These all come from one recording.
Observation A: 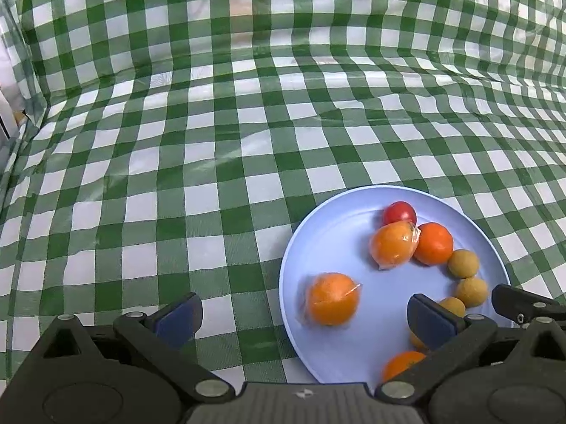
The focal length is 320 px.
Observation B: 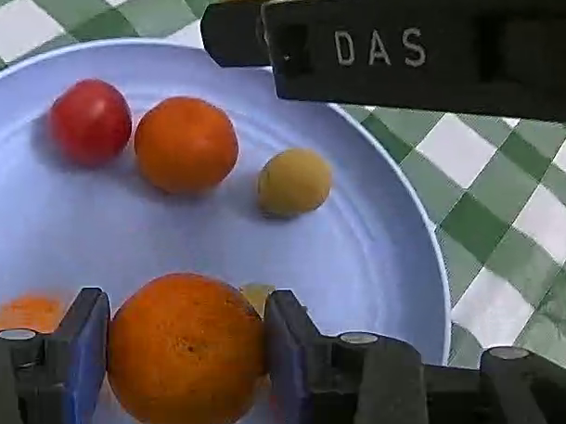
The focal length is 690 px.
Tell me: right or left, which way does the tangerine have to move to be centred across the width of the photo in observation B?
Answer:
Right
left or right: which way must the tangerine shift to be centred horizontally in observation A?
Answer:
Left
